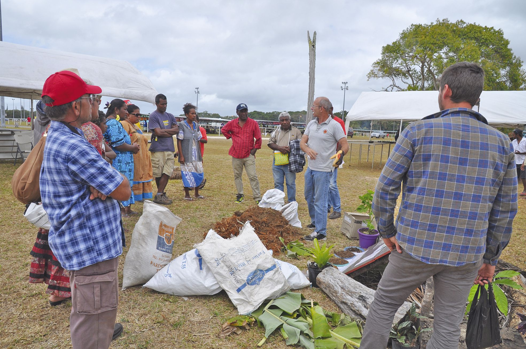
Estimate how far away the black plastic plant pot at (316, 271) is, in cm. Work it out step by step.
Edge pixels: (315, 262), (315, 287)
Physical size: about 25.8 cm
Size in pixels = 287 - 262 = 25 px
Focal length: about 320 px
Depth = focal length * physical size / size in pixels = 320 * 25.8 / 25 = 330.2 cm
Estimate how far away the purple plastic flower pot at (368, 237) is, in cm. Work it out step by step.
Edge pixels: (366, 227), (366, 248)
Physical size: about 28.2 cm
Size in pixels = 248 - 227 = 21 px
Depth = focal length * physical size / size in pixels = 320 * 28.2 / 21 = 429.7 cm
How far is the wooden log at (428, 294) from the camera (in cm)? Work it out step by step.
Edge pixels: (432, 276), (424, 316)
Physical size: about 29.3 cm
Size in pixels = sqrt((432 - 424)^2 + (316 - 276)^2) = 41 px
Depth = focal length * physical size / size in pixels = 320 * 29.3 / 41 = 228.7 cm
